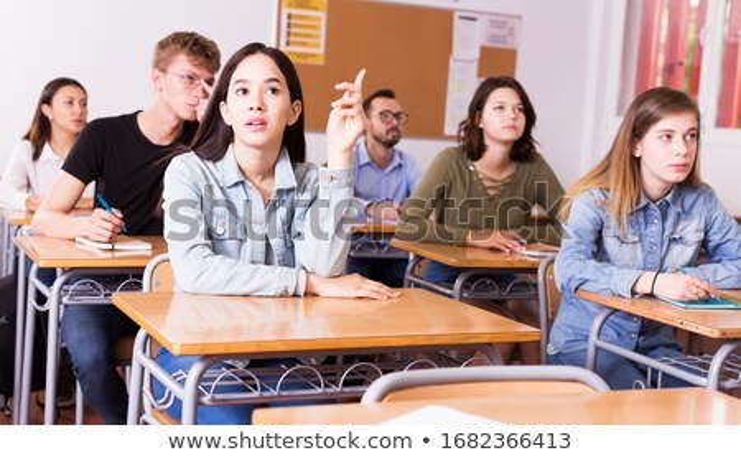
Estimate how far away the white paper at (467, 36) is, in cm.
620.3
